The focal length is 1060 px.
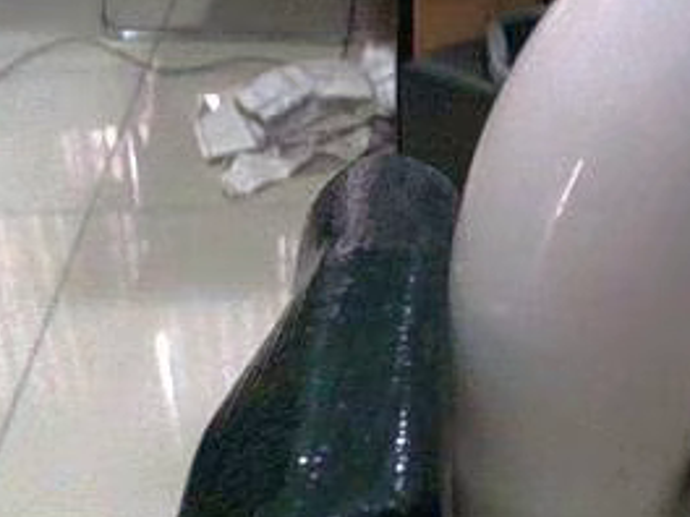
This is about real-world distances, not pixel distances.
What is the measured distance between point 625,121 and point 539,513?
0.029 m

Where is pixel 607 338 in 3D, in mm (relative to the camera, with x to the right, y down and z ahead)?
(16, 5, 64)

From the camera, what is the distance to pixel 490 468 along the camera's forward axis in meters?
0.074

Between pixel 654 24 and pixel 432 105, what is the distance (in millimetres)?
1009

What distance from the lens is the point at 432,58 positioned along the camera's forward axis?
106.1 cm

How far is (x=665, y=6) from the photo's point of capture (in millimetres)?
58

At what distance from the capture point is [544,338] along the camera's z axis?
6.6 centimetres

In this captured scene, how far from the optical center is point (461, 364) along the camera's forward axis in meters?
0.073

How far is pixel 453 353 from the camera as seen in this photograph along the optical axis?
0.073 metres

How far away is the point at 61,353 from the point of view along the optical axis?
114.6cm

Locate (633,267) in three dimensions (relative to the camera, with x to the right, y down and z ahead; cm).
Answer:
(1.7, 0.1, 6.1)

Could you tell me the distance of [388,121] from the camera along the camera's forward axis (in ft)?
4.774

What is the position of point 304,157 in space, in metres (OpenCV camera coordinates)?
(-0.053, -0.139, 1.455)

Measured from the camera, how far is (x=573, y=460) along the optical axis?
69 mm

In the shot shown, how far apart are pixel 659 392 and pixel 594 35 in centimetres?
2.3
